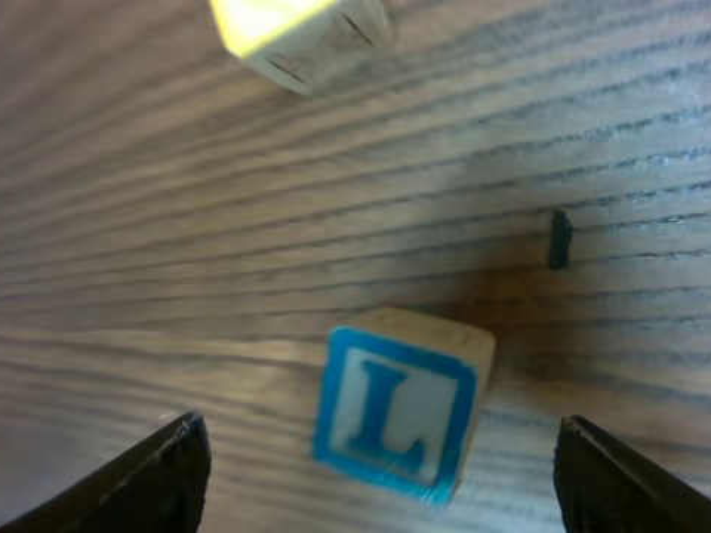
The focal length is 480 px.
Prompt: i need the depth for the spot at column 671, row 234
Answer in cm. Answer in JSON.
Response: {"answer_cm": 9.9}

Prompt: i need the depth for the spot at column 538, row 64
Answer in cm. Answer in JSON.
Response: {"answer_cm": 10.8}

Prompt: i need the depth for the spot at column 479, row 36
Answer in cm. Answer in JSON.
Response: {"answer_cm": 11.3}

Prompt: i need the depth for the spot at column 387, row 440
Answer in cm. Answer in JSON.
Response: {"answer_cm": 9.4}

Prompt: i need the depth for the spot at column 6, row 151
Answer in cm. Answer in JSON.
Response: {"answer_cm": 17.6}

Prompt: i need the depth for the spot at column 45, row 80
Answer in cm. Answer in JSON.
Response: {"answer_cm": 16.7}

